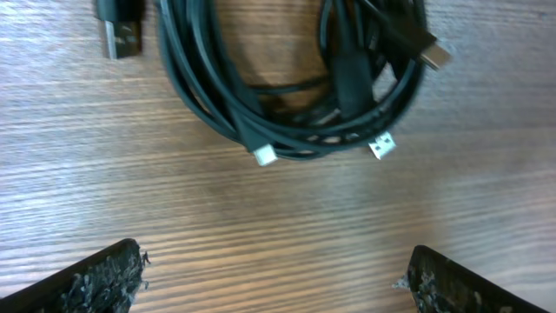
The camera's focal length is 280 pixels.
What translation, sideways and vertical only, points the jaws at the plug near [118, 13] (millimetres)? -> left by 51 mm and up by 74 mm
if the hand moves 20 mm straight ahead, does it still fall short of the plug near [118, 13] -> yep
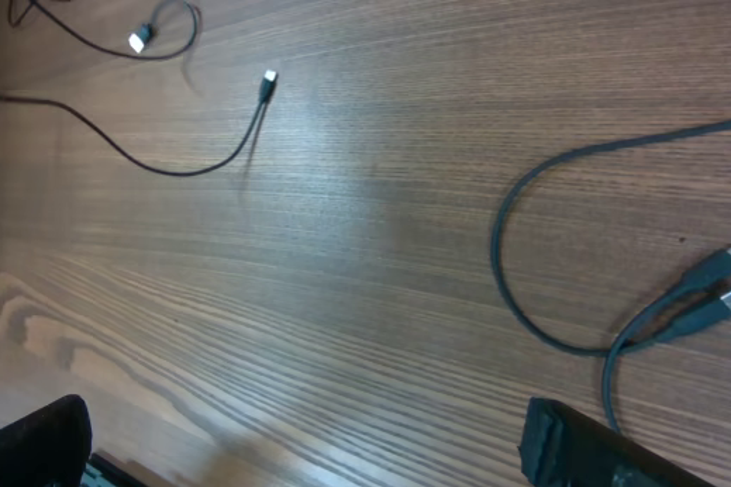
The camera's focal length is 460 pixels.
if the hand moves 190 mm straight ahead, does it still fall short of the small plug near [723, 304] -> nope
